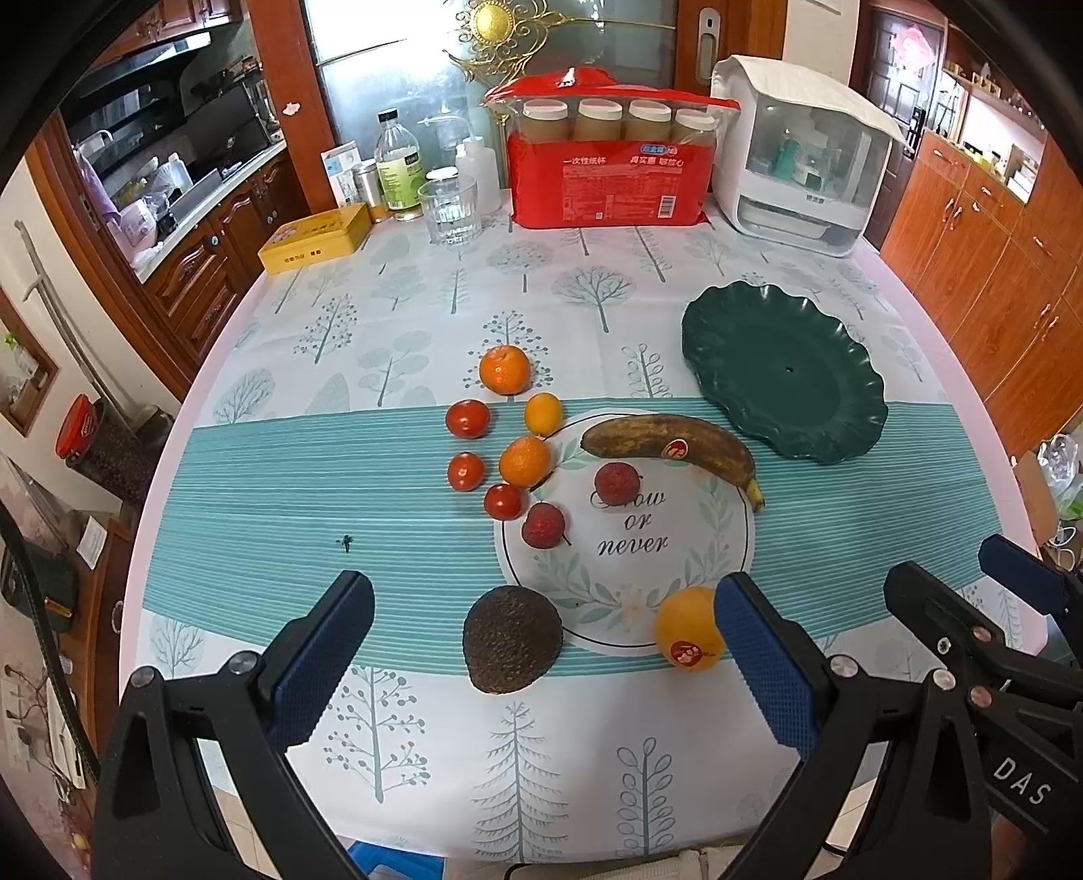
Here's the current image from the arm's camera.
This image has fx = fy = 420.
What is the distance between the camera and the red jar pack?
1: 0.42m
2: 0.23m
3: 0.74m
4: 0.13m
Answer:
1
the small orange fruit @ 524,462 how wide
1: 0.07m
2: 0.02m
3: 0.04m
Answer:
3
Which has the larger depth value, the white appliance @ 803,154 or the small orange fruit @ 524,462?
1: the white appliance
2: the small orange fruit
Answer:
1
